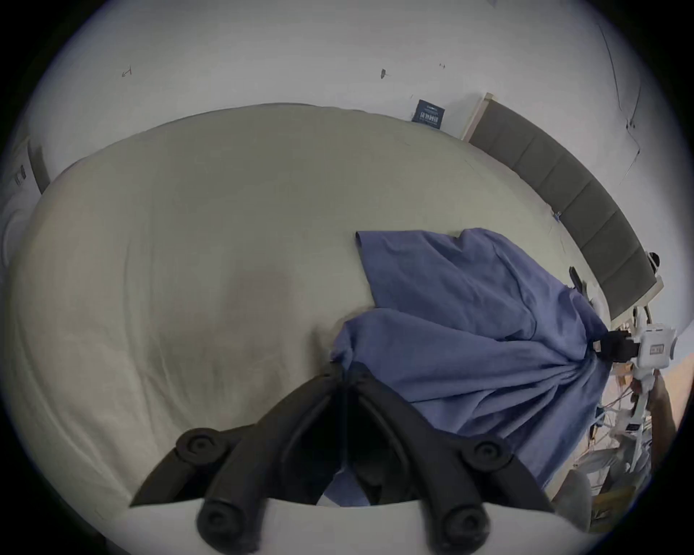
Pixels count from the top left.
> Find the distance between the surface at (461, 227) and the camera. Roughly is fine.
about 26 cm
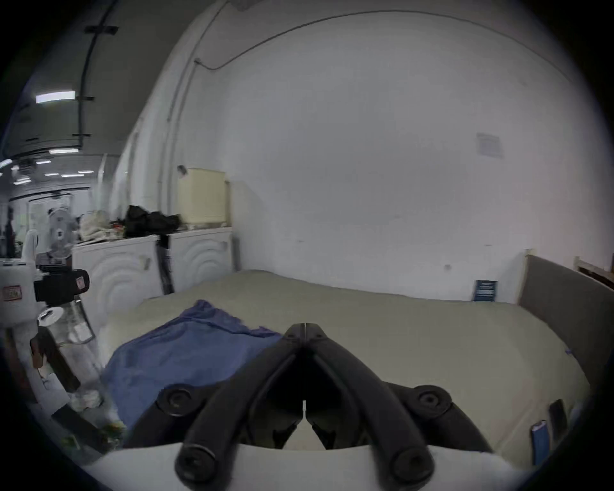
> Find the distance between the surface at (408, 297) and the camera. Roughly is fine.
about 95 cm
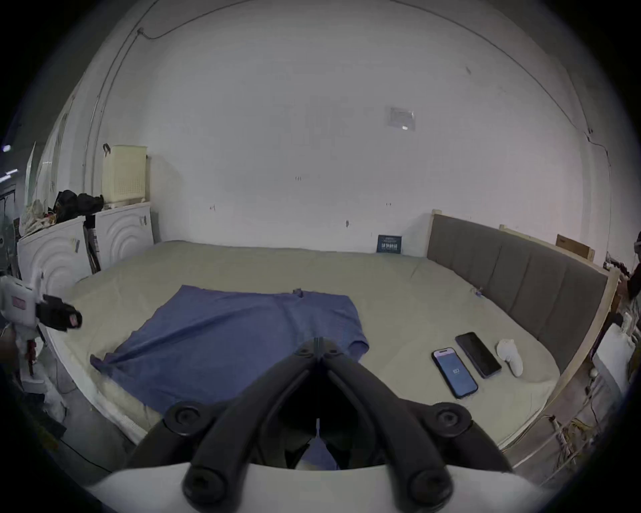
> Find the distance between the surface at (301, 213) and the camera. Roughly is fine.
about 123 cm
